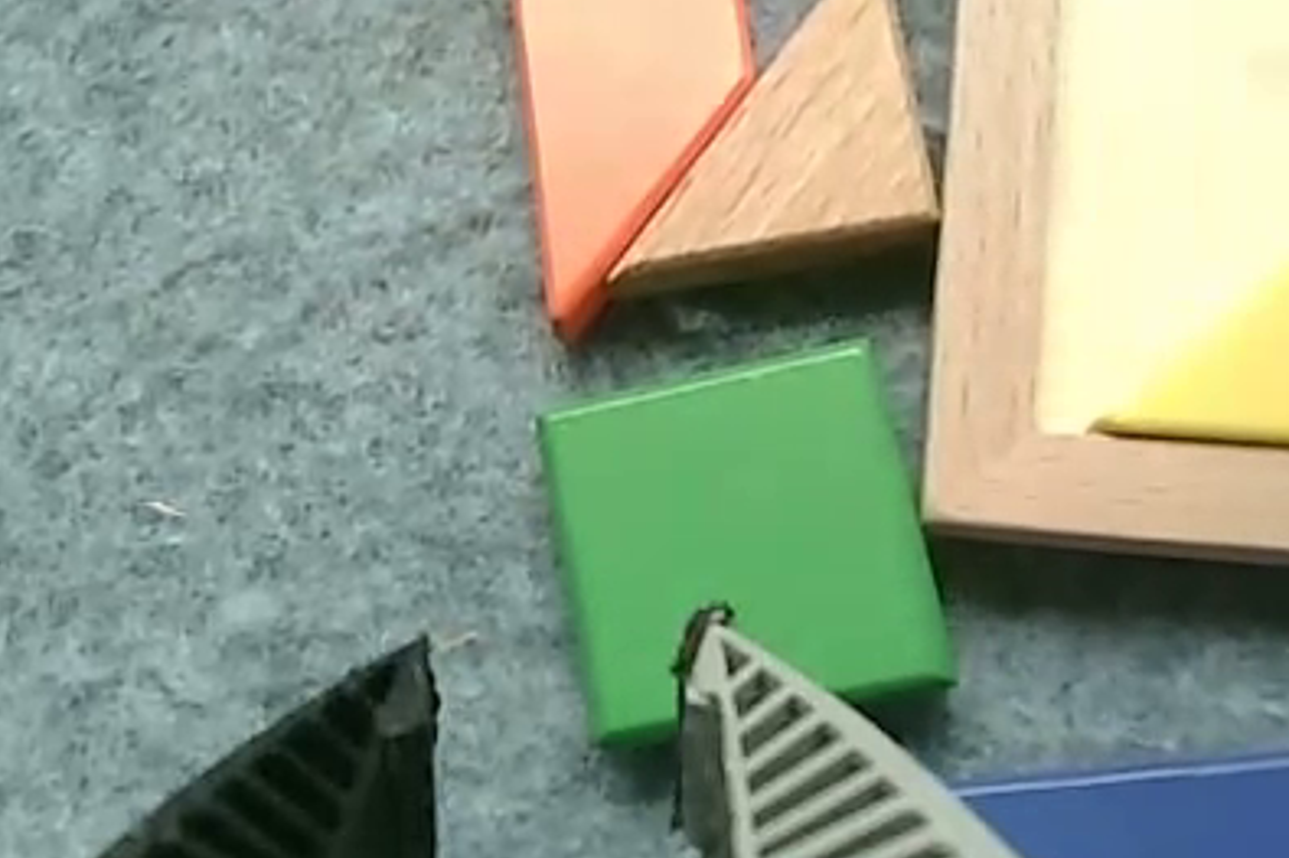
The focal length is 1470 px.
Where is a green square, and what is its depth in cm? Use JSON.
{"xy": [745, 530], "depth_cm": 14.5}
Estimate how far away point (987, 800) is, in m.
0.135
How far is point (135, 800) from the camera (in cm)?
16.3
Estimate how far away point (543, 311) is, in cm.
16.5
